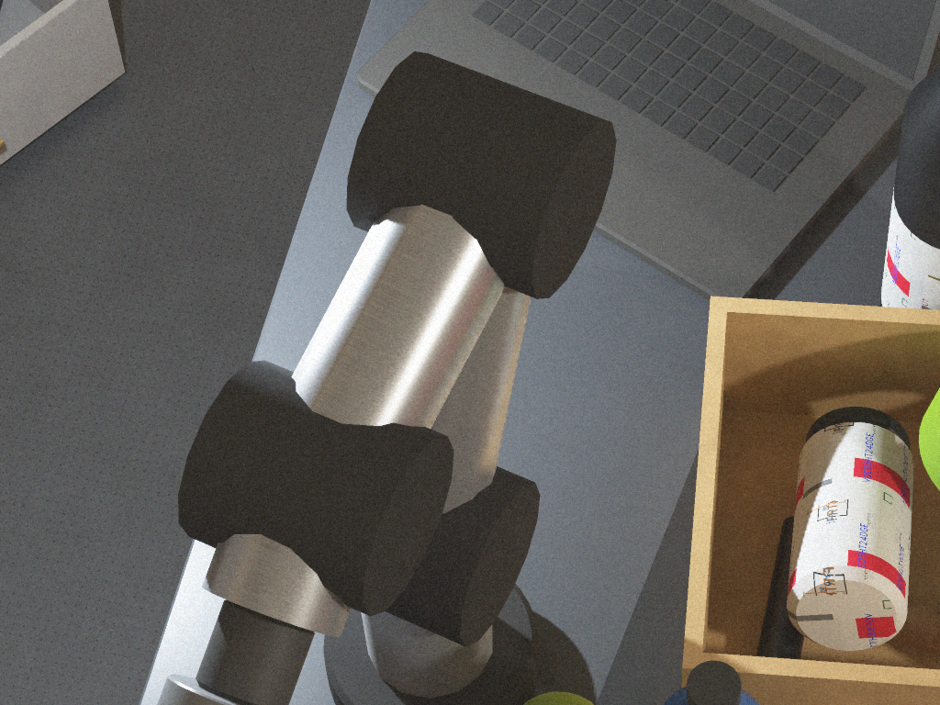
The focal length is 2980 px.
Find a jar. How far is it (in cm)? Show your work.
Pixel: (852, 531)
Opposite edges: (793, 526), (910, 531)
Apparent span = √((910 − 793)² + (531 − 526)²) = 117 px
Physical span ≈ 7.1 cm
Depth = focal length × physical span ÷ apparent span = 2980 × 7.1 ÷ 117 = 180.8 cm
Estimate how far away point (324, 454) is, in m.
1.52
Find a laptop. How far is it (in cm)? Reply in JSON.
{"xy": [702, 108], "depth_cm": 207.9}
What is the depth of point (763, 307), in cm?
185.9
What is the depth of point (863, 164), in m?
2.05
